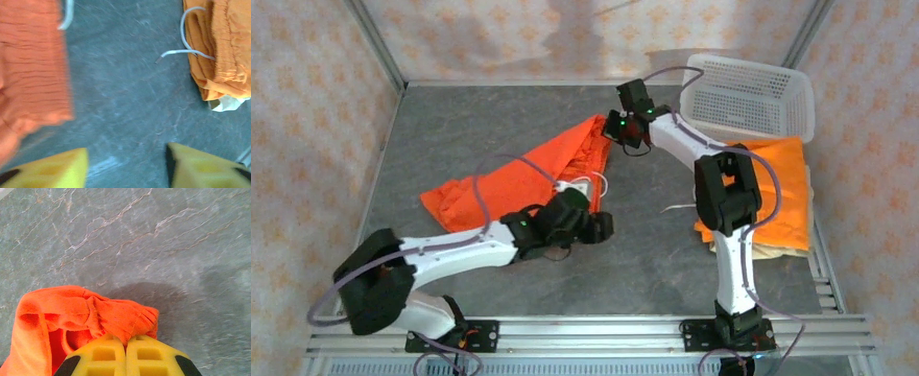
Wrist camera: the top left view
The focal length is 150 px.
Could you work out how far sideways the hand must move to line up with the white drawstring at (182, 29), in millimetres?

Right by 115 millimetres.

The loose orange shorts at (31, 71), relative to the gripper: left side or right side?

Left.

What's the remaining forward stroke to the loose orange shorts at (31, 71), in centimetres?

7.8 centimetres.

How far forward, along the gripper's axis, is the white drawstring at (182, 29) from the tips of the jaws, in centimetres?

27.6 centimetres.

